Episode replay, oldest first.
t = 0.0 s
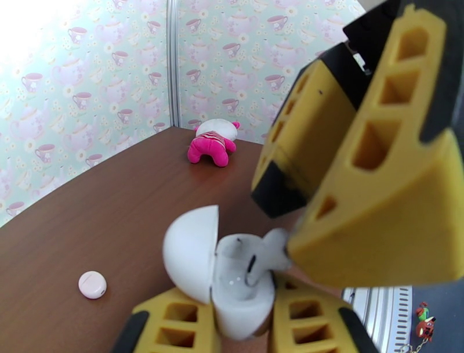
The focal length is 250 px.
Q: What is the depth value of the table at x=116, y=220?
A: around 44.3 centimetres
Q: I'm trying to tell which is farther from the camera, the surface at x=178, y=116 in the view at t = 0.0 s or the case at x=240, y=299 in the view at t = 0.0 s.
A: the surface at x=178, y=116 in the view at t = 0.0 s
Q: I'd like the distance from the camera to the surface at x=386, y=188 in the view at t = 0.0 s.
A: around 3.2 centimetres
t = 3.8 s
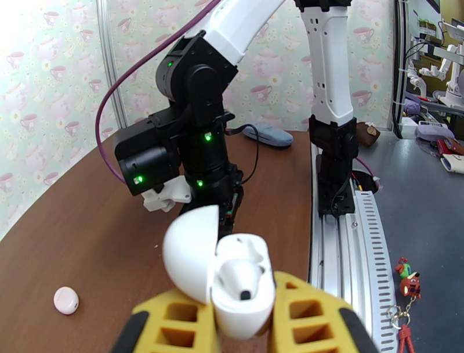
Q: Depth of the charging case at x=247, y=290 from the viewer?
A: around 6.5 centimetres
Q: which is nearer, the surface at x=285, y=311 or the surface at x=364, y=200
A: the surface at x=285, y=311
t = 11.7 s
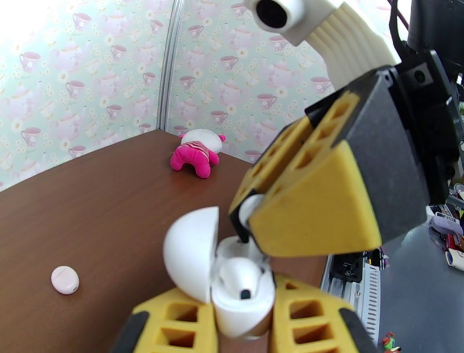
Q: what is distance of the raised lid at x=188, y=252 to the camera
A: around 7.5 centimetres
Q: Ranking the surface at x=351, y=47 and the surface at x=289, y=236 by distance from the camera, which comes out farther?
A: the surface at x=351, y=47
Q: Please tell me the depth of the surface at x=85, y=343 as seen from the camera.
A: around 19.2 centimetres
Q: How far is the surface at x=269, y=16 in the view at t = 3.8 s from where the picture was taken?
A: around 24.2 centimetres
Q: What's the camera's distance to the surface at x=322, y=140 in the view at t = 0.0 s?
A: around 9.5 centimetres
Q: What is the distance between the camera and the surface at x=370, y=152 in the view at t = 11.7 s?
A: around 6.2 centimetres
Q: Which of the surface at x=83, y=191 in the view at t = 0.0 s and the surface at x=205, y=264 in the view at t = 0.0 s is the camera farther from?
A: the surface at x=83, y=191 in the view at t = 0.0 s
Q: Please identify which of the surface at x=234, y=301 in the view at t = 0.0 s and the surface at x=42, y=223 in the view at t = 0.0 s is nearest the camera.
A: the surface at x=234, y=301 in the view at t = 0.0 s
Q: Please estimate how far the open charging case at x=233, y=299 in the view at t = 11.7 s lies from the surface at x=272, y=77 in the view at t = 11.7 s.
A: around 77.4 centimetres
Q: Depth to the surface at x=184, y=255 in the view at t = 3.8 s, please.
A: around 7.1 centimetres
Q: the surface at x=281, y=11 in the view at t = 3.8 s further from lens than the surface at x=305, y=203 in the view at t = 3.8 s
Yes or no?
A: yes
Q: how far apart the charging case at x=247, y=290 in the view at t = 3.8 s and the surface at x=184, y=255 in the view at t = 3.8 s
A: around 2.2 centimetres
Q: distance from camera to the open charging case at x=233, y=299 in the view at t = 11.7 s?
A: around 7.1 centimetres
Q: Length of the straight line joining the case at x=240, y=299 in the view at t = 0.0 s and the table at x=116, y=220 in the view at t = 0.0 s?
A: around 45.8 centimetres
